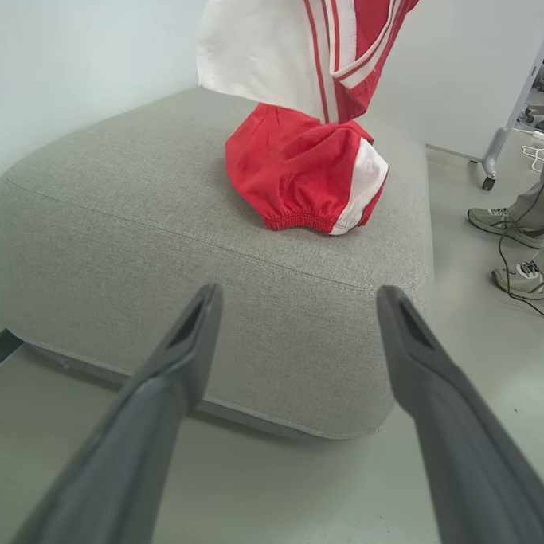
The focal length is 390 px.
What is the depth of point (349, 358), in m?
0.420
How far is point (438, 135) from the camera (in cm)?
187.4
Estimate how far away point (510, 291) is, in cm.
105.3
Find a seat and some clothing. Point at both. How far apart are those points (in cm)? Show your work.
Seat: pixel (146, 194), depth ≈ 42.4 cm
Clothing: pixel (297, 171), depth ≈ 39.8 cm
Difference across the image ≈ 16.6 cm
Depth difference = 42.4 - 39.8 = 2.6 cm
Straight-line distance = √(difference across the image² + depth difference²) = √(16.6² + 2.6²) = 16.8 cm
